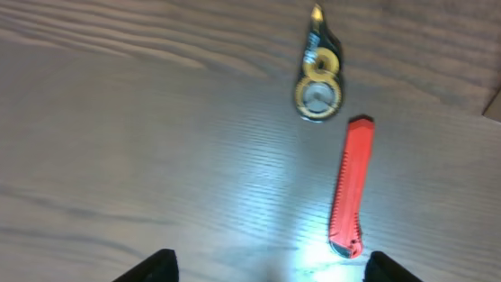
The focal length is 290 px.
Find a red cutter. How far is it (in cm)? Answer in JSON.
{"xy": [345, 241], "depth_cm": 30.6}
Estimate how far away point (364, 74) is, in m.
0.27
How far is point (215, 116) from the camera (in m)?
0.30
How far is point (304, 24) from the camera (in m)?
0.26
